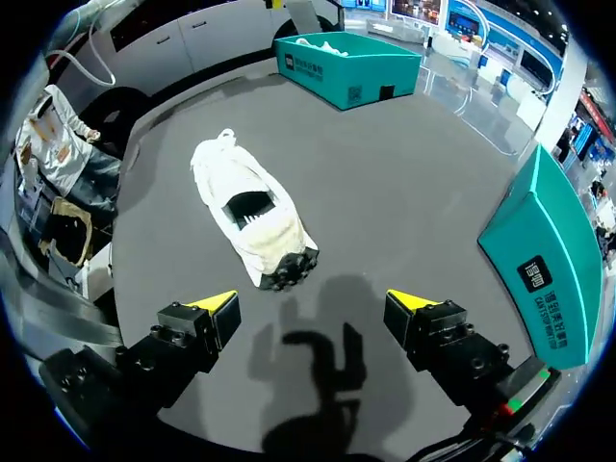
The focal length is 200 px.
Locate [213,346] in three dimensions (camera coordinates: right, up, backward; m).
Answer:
(-0.046, -0.058, -0.074)

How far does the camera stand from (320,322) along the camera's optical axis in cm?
22.3

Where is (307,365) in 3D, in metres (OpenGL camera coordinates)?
(-0.006, -0.168, -0.196)

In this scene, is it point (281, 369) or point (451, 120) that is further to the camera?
point (451, 120)

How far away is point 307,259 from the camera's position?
0.788ft

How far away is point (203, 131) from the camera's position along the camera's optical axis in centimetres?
42.9

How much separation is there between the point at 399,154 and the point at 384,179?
8.1 centimetres

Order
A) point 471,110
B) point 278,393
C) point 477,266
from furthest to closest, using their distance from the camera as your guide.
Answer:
point 471,110
point 477,266
point 278,393

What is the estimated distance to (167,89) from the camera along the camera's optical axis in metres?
1.498

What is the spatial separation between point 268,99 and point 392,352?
0.613m

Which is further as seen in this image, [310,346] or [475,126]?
[475,126]

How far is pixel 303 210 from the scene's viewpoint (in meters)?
0.301

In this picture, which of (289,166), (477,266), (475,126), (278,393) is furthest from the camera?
(475,126)

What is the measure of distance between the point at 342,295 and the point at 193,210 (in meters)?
0.275

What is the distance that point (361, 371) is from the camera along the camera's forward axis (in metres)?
0.189

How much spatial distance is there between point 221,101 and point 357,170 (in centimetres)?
48.9

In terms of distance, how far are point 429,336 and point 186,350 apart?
3.66 inches

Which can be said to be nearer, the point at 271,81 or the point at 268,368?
the point at 268,368

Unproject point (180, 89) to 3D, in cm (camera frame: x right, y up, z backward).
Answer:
(-148.9, 149.7, -158.3)

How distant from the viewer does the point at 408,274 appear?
9.66 inches

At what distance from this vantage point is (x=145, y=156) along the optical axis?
0.411 meters

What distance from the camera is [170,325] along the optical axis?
0.062 m

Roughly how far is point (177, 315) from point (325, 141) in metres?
0.376
